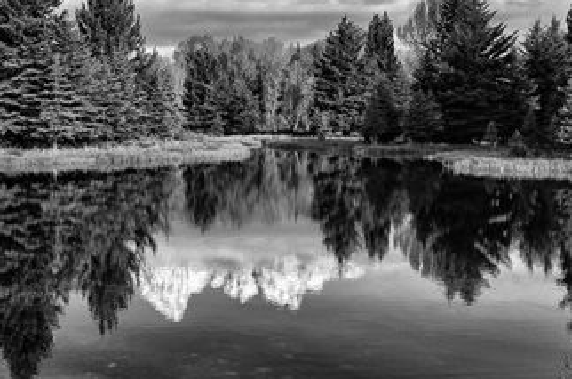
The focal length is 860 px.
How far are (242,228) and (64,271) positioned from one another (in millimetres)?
10447

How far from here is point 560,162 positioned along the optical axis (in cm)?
5168

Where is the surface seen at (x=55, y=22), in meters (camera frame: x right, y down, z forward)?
(-17.18, -12.46, 62.68)

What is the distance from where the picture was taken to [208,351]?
48.0 feet

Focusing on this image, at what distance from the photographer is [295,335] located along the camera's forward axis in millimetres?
15836

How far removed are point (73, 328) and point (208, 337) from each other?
2.55 meters

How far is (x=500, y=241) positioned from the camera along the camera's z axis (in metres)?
26.9

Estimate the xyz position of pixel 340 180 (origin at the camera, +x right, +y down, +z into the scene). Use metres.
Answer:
(3.20, -0.54, 51.26)

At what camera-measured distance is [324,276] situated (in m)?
21.6

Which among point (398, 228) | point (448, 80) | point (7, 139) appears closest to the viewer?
point (398, 228)

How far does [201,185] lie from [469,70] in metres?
35.4

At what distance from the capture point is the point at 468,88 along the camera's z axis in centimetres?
7324

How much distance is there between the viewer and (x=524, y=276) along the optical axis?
854 inches

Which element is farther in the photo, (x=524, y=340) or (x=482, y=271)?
(x=482, y=271)

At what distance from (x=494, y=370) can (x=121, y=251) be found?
1297cm

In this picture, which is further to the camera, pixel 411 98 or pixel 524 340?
pixel 411 98

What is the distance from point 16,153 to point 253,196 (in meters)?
22.6

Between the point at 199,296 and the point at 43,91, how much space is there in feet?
140

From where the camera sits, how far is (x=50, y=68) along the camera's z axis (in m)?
58.5

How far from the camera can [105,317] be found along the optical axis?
1668cm

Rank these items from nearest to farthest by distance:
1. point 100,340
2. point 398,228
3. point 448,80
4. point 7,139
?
1. point 100,340
2. point 398,228
3. point 7,139
4. point 448,80

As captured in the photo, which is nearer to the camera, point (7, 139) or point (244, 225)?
point (244, 225)

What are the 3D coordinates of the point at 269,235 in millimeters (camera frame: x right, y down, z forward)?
(-585, 1556, 29009)
